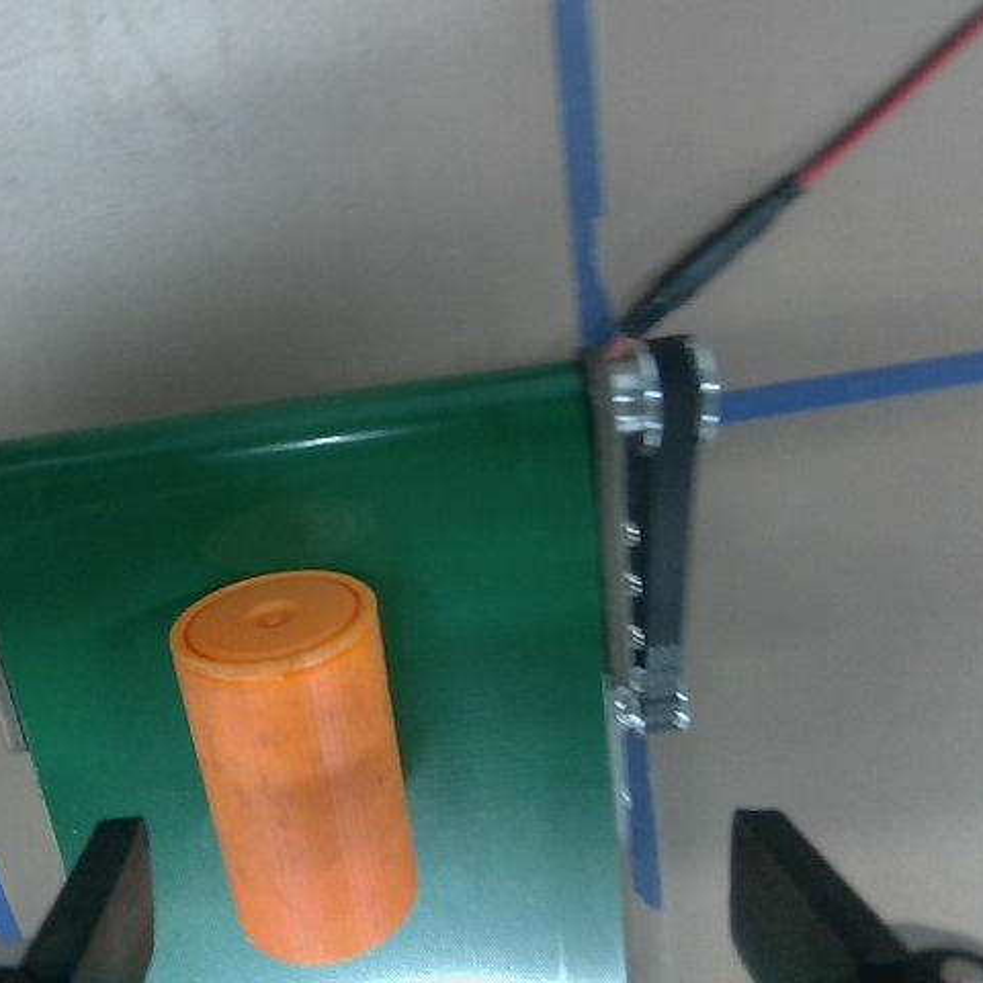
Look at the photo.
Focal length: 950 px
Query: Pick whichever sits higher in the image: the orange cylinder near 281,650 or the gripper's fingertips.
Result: the orange cylinder near 281,650
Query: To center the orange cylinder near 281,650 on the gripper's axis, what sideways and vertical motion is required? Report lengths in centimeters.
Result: left 2.8cm, then up 2.2cm
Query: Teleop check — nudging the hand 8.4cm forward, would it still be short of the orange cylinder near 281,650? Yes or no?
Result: no
